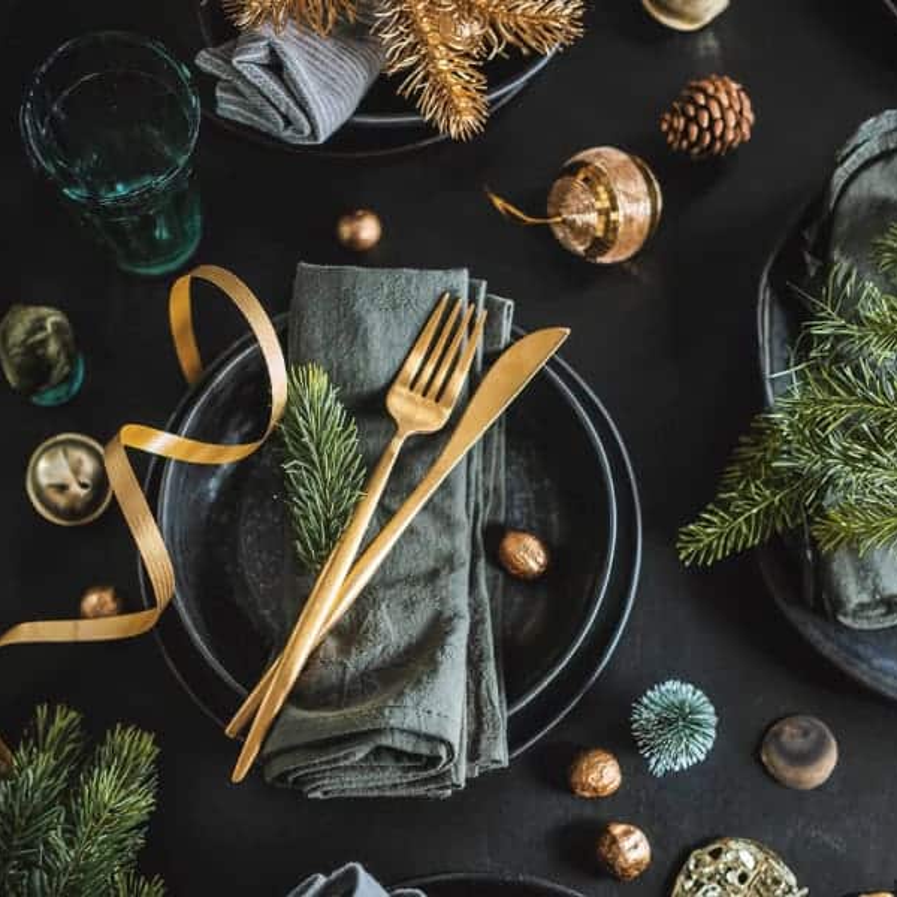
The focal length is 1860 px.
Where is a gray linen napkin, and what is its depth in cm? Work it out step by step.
Position in the image: (422, 592)
Edges: (395, 274), (404, 794)
Size in pixels = sqrt((404 - 395)^2 + (794 - 274)^2) = 520 px
Actual size ≈ 22.0 cm
Depth = focal length * actual size / size in pixels = 1860 * 22.0 / 520 = 78.7 cm
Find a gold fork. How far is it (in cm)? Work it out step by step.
Position in the image: (410, 419)
Edges: (230, 778), (468, 307)
Size in pixels = sqrt((468 - 230)^2 + (778 - 307)^2) = 528 px
Actual size ≈ 22.8 cm
Depth = focal length * actual size / size in pixels = 1860 * 22.8 / 528 = 80.3 cm
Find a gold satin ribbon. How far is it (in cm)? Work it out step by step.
Position in the image: (135, 494)
Edges: (0, 758), (251, 296)
Size in pixels = sqrt((251 - 0)^2 + (758 - 296)^2) = 526 px
Actual size ≈ 22.7 cm
Depth = focal length * actual size / size in pixels = 1860 * 22.7 / 526 = 80.3 cm
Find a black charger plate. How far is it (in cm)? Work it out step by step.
Position in the image: (565, 661)
Edges: (162, 648), (637, 567)
Size in pixels = sqrt((637 - 162)^2 + (648 - 567)^2) = 482 px
Actual size ≈ 21.3 cm
Depth = focal length * actual size / size in pixels = 1860 * 21.3 / 482 = 82.2 cm
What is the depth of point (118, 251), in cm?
87.4
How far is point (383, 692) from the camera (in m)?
0.765
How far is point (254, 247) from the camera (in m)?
0.895
